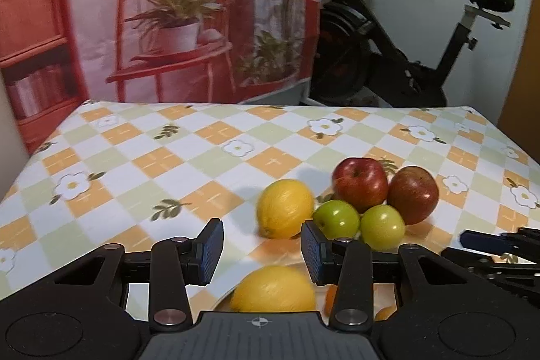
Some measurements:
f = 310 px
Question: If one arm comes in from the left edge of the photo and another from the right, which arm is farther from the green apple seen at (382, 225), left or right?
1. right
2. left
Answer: 2

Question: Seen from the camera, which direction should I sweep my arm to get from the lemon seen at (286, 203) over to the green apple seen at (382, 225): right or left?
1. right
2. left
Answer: 1

